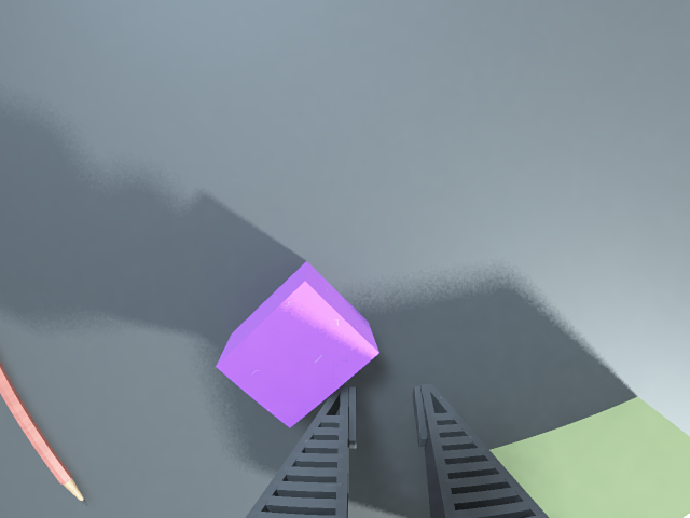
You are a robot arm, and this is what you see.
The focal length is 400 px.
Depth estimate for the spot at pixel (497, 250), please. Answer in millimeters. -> 144
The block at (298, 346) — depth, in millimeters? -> 118
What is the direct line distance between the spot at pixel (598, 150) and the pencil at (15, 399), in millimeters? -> 286
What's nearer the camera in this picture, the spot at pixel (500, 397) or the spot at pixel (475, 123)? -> spot at pixel (475, 123)
